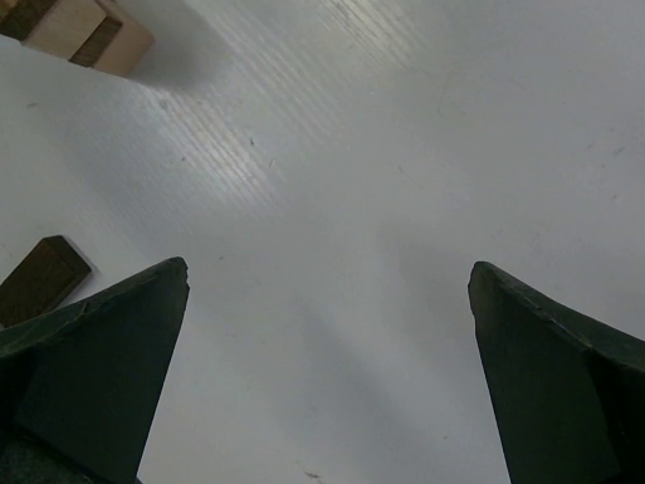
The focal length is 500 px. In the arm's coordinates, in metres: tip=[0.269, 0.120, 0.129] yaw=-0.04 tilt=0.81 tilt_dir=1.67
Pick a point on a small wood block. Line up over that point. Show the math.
Small wood block: at (53, 269)
Spot straight below the gripper: (370, 227)
Gap right in the image ≈ -0.182 m
Gap up in the image ≈ -0.026 m
Image right, in the arm's axes = (cos(yaw), sin(yaw)) = (cos(-0.04), sin(-0.04)) = (0.999, -0.040)
Image up, in the arm's axes = (-sin(yaw), cos(yaw)) = (0.040, 0.999)
Move = gap right × image right + gap up × image up = -0.182 × (0.999, -0.040) + (-0.026) × (0.040, 0.999) = (-0.183, -0.019) m
Target = tip + move = (0.269, 0.120) + (-0.183, -0.019) = (0.086, 0.101) m
Length of the move = √((-0.183)² + (-0.019)²) = 0.184 m
Lined up before the move (within 0.02 m)? 0.184 ≥ 0.02, so no
